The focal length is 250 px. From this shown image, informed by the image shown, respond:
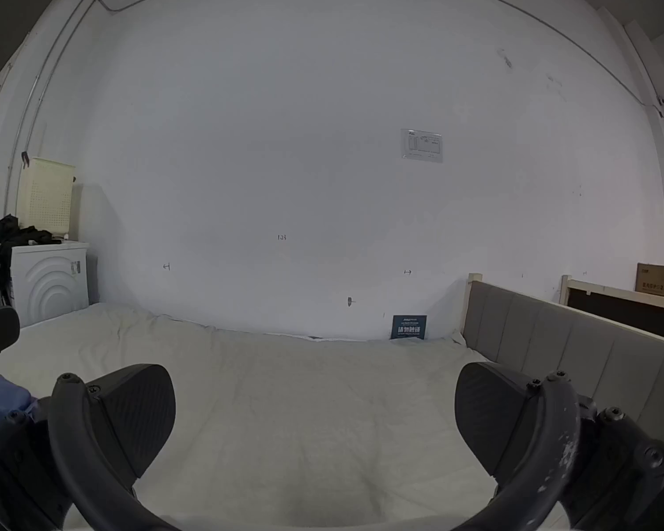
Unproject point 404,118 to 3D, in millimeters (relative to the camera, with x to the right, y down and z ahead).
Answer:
(381, -742, 1104)

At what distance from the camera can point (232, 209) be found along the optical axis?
1137mm

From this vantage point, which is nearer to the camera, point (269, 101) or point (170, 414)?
point (170, 414)

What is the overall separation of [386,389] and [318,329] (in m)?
0.531

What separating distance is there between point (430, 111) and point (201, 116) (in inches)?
48.90

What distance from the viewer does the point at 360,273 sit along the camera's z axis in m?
1.177

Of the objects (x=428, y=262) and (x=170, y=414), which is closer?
(x=170, y=414)

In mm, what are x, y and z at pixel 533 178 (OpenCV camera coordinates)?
(1230, -488, 1138)

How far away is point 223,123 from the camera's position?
42.84 inches

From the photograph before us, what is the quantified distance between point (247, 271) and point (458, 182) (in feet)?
3.781

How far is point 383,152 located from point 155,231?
1276 millimetres

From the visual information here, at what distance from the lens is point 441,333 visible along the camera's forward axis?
1.211 metres

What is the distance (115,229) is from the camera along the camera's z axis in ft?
3.718

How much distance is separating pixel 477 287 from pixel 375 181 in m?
0.693

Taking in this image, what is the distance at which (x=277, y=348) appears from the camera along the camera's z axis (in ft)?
3.238

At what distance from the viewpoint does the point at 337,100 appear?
3.573ft

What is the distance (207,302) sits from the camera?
3.853 feet

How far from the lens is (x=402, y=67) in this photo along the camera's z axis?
1.069m

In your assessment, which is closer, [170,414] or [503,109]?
[170,414]

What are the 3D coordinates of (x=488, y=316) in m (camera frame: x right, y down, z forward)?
(0.651, 0.224, 0.913)

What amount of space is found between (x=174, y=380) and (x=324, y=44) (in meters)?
1.718
